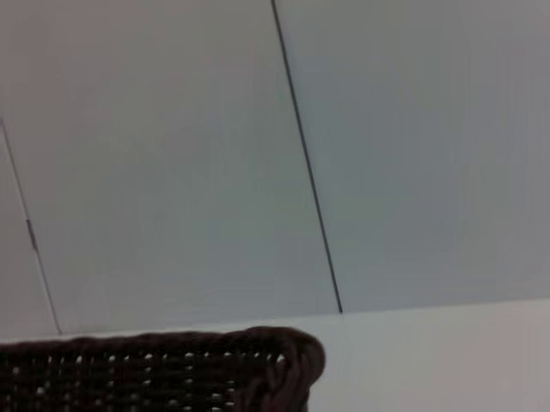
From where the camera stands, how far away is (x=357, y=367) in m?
0.49

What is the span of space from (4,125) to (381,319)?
482mm

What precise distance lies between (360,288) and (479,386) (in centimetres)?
16.2

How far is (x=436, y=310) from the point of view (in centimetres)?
53.6

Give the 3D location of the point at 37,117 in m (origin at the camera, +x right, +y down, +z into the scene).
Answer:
(-0.277, -0.103, 0.599)

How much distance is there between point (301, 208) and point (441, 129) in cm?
16.0

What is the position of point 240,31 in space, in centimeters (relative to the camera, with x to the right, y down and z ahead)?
(-3.9, -17.1, 50.7)

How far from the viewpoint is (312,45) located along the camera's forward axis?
0.49m

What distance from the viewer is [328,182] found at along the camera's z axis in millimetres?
527

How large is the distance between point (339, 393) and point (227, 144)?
0.880 feet

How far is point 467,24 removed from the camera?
447 mm

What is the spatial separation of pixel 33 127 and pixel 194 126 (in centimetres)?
20.0

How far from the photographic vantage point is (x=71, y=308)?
678 millimetres

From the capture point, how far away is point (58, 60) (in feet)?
1.87

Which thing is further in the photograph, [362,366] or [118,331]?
[118,331]

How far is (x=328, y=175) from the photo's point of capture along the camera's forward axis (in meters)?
0.53

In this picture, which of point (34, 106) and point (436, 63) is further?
point (34, 106)

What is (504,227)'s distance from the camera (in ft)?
1.61

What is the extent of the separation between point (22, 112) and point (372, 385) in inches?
18.94

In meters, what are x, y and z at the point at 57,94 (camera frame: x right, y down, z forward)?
(-0.248, -0.125, 0.584)

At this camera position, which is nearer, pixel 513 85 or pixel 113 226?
pixel 513 85
